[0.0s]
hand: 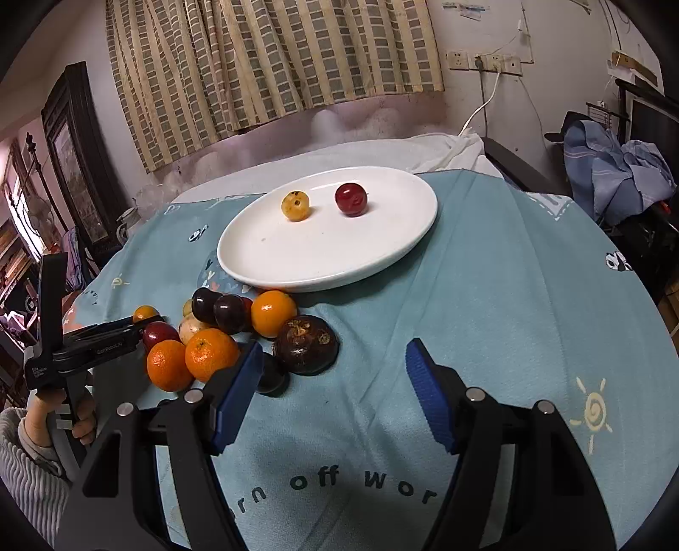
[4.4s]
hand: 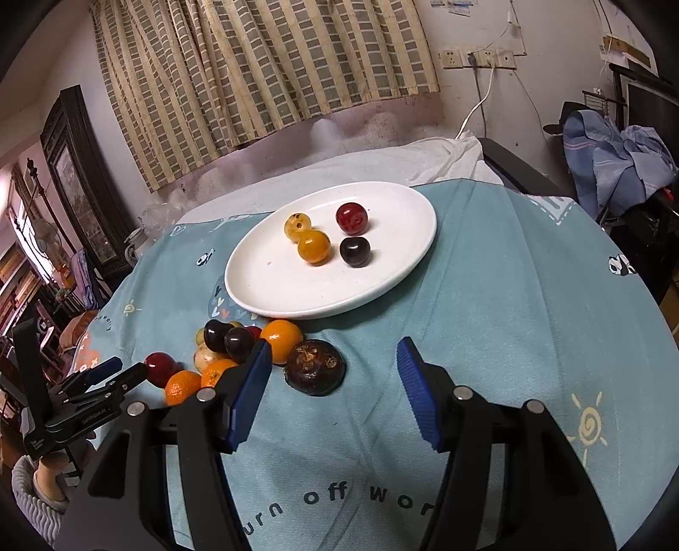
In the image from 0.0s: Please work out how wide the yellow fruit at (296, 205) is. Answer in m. About 0.038m.
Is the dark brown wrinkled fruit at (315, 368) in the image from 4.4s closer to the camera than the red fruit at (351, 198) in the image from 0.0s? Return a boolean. True
